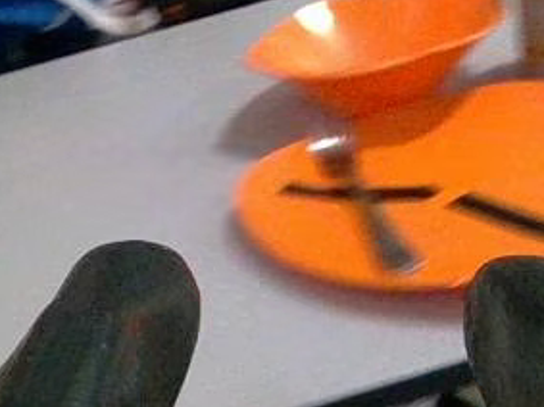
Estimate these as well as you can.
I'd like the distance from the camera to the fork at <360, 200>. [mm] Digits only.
445
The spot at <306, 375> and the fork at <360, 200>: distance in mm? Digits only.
137
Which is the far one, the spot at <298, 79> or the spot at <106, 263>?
spot at <298, 79>
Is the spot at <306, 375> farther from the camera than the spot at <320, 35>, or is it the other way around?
spot at <320, 35>
